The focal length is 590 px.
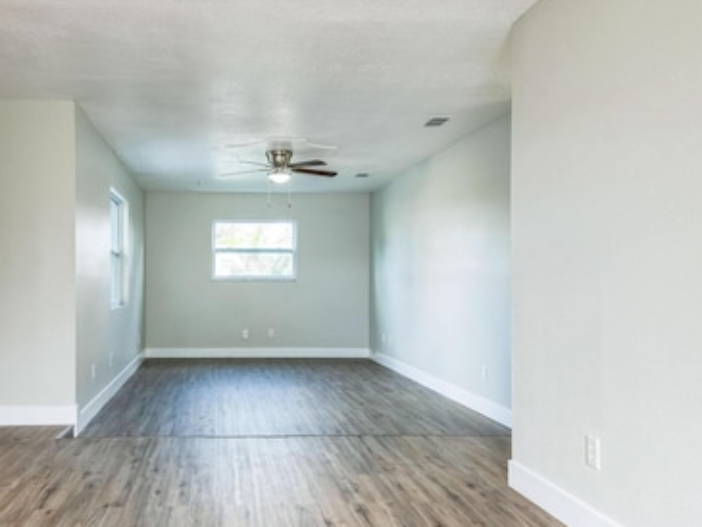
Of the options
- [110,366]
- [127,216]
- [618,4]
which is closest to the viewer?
[618,4]

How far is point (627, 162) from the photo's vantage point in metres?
2.49

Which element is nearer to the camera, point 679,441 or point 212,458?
point 679,441

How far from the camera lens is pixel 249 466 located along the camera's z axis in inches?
136

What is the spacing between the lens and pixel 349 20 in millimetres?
3123

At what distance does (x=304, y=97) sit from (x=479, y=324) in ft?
8.27

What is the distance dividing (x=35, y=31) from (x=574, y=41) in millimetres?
2657

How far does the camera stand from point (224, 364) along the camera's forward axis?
26.1 feet

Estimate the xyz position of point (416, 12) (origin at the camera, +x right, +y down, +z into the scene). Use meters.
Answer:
(0.30, -1.25, 3.11)

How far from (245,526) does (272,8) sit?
2453mm

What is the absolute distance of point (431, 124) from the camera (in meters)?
5.29

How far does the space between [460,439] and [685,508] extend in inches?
88.6

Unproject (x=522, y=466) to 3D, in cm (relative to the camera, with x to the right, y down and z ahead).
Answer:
(85, 105, 322)

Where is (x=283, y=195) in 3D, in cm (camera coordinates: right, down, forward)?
(-104, -101, 879)

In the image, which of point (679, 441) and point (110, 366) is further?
point (110, 366)

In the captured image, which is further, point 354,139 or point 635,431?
point 354,139

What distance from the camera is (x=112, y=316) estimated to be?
584 cm

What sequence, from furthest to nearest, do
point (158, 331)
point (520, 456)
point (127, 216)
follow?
point (158, 331) > point (127, 216) > point (520, 456)

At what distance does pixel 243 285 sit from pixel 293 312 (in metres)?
0.86

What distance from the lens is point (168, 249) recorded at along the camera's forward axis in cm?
851

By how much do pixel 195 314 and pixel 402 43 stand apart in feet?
19.9

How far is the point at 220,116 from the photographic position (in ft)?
15.4

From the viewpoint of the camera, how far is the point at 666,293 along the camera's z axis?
7.47 feet
